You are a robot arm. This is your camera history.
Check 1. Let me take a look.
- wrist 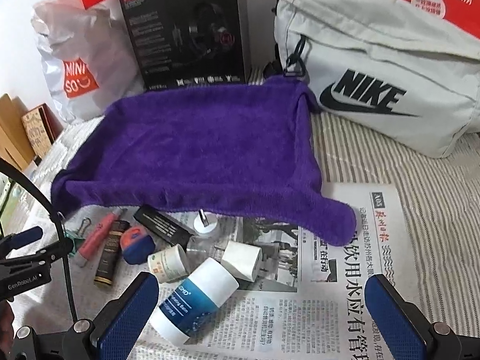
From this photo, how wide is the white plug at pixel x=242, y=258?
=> 3 cm
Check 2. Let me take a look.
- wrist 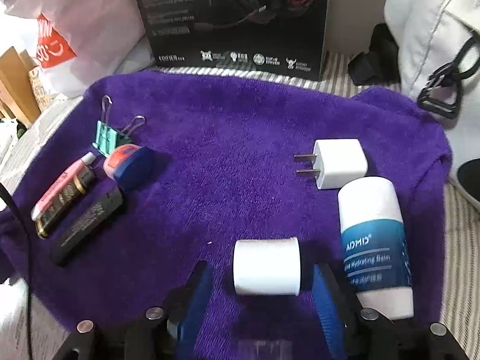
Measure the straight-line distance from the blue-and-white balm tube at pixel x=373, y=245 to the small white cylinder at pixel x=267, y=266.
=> My estimate is 5 cm.
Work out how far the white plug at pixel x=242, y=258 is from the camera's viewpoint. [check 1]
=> Roughly 20 cm from the viewpoint.
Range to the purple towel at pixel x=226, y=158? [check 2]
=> Roughly 17 cm from the viewpoint.
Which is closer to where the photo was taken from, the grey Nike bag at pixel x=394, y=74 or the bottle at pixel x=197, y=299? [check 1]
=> The nearer one is the bottle.
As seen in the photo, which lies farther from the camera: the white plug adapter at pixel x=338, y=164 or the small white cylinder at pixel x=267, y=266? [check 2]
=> The white plug adapter is the farther one.
